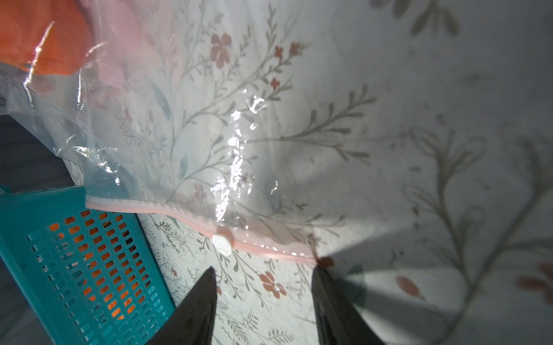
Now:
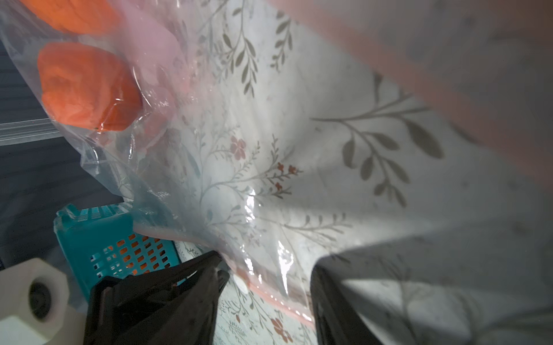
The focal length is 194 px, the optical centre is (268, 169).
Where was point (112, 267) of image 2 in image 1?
[58, 250]
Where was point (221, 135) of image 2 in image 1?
[198, 39]
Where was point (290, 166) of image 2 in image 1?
[292, 45]
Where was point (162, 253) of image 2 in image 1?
[126, 233]
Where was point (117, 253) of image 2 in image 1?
[66, 232]
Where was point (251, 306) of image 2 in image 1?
[236, 268]
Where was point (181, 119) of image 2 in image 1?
[145, 39]
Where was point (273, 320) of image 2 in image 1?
[262, 275]
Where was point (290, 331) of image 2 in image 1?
[283, 282]
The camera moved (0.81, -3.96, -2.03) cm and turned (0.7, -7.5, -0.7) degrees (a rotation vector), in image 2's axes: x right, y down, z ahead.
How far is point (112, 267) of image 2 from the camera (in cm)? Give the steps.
Same point in image 1: (58, 250)
Lens distortion: small, but non-square pixels can throw off triangulation
Estimated depth ~ 24.3 cm
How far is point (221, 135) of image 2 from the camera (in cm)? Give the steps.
Same point in image 1: (198, 39)
Lens distortion: small, but non-square pixels can throw off triangulation
Estimated depth ~ 12.2 cm
